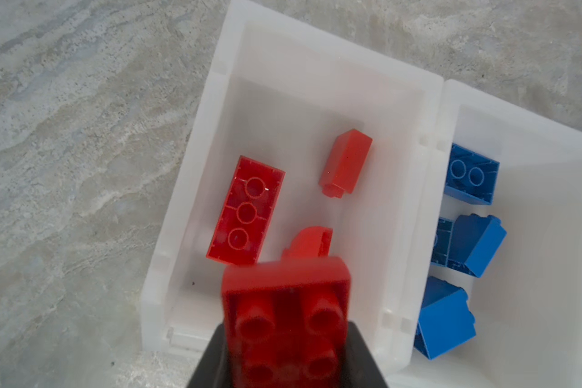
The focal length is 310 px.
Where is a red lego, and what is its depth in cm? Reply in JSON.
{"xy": [256, 182], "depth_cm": 20.2}
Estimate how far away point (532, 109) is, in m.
0.271
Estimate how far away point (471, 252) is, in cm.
21.1
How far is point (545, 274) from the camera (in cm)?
19.4
